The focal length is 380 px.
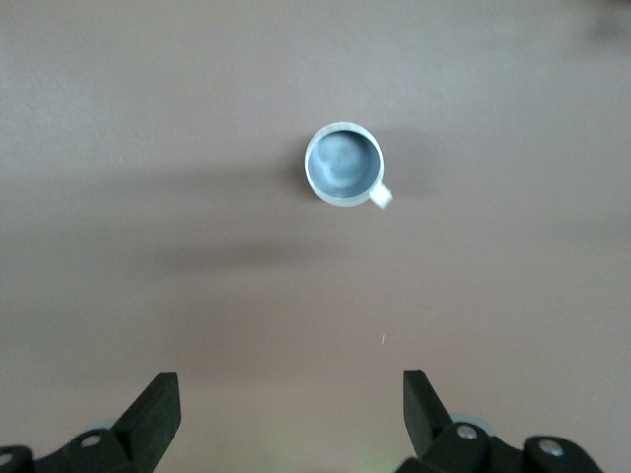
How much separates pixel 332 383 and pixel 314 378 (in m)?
0.029

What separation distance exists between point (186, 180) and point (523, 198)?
0.433 meters

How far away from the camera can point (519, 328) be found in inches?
21.17

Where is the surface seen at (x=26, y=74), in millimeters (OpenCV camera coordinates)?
(-356, -200, 461)

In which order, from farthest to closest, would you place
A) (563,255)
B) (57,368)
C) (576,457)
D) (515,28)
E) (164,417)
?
1. (57,368)
2. (563,255)
3. (515,28)
4. (164,417)
5. (576,457)

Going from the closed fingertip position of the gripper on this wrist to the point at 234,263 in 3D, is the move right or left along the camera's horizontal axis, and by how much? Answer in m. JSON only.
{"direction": "left", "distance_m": 0.104}

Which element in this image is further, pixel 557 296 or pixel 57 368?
pixel 57 368

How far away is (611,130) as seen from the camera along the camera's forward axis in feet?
1.504

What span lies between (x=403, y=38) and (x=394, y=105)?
7.4 centimetres

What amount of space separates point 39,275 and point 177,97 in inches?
12.85

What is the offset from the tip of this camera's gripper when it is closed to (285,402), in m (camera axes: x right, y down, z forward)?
(-0.039, 0.193, 0.421)

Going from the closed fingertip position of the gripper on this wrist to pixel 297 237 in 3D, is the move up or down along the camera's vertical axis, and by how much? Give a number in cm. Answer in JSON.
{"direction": "up", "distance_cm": 6.0}

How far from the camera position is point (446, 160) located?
476mm

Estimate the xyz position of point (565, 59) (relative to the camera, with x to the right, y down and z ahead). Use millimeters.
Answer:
(287, -207, 438)

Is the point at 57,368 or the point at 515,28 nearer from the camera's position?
the point at 515,28

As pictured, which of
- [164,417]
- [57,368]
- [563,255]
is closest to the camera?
[164,417]

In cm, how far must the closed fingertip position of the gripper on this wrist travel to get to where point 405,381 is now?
4.8

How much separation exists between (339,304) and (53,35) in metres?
0.485

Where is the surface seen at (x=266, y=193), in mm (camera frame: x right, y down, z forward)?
(-66, -58, 495)

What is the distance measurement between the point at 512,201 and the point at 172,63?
0.455m

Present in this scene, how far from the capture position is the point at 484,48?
43.8 cm

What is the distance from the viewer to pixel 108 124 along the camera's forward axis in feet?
1.560

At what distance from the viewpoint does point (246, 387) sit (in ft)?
1.901

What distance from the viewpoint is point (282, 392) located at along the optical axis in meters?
0.580

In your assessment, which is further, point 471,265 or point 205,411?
point 205,411

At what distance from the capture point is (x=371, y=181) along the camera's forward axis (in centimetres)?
43.7

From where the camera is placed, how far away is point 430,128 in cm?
46.6
